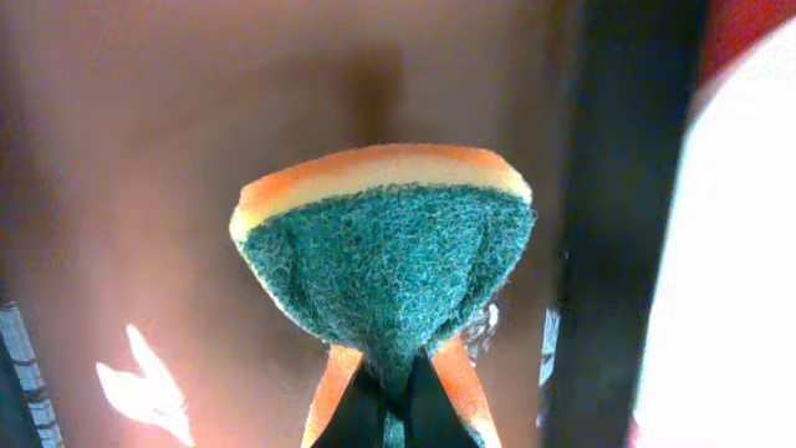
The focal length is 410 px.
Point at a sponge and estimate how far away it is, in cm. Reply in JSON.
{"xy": [379, 232], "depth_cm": 6.8}
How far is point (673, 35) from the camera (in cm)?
8.7
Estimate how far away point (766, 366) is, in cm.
15.6
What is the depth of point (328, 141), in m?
0.114
